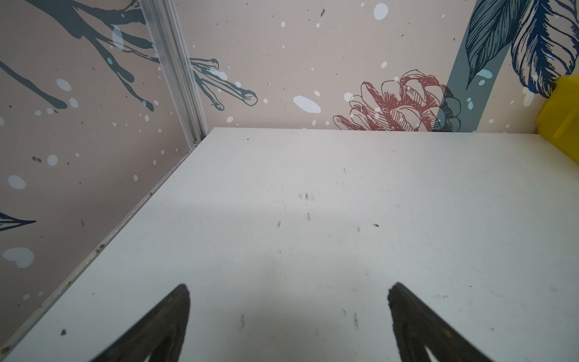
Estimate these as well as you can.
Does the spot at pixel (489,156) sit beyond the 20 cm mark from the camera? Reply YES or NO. YES
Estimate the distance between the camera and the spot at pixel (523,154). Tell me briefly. Somewhere near 35.9 cm.
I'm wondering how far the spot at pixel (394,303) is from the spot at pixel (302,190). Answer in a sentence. They're about 22.2 cm apart.
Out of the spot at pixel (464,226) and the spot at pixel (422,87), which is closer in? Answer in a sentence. The spot at pixel (464,226) is closer.
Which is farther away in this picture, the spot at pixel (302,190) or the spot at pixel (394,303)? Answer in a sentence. That's the spot at pixel (302,190).
